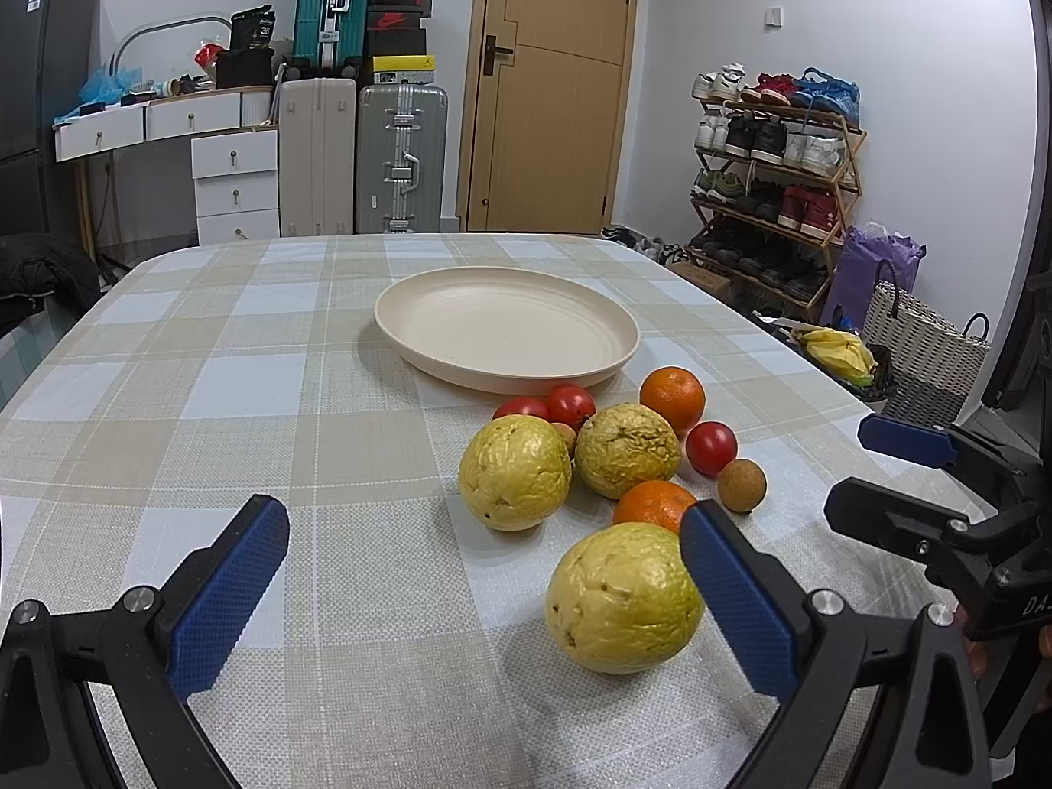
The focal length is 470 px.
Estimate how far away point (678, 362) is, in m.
0.394
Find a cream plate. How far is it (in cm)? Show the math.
Location: (505, 330)
Opposite edges: (374, 310), (634, 350)
Size in pixels = sqrt((634 - 374)**2 + (350 - 310)**2) = 263 px
Real size ~ 21.2 cm
Distance from the camera = focal length * real size / size in pixels = 470 * 21.2 / 263 = 37.9 cm
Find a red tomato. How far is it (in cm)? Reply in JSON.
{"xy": [709, 444], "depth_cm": 21.9}
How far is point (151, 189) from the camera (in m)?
1.849
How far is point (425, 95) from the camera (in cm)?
169.8
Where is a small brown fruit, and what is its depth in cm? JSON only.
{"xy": [744, 482], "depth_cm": 19.4}
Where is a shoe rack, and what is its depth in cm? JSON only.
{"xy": [799, 120], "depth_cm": 133.1}
